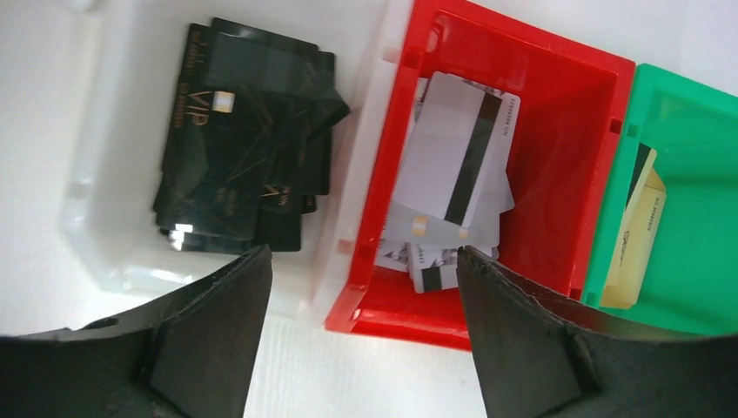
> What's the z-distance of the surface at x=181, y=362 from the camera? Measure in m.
0.077 metres
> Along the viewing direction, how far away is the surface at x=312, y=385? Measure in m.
0.251 metres
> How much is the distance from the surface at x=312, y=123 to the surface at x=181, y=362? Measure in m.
0.165 metres
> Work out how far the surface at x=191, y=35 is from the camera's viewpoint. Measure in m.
0.204 metres
